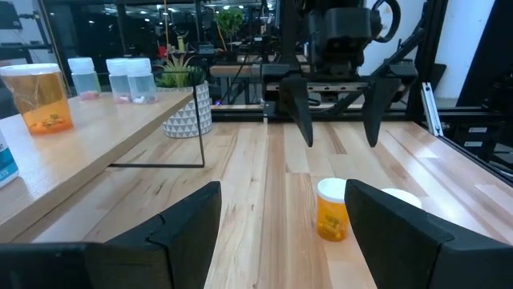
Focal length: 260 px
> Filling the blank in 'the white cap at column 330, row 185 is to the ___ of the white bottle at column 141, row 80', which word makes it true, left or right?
right
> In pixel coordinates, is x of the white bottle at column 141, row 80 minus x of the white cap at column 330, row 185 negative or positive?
negative
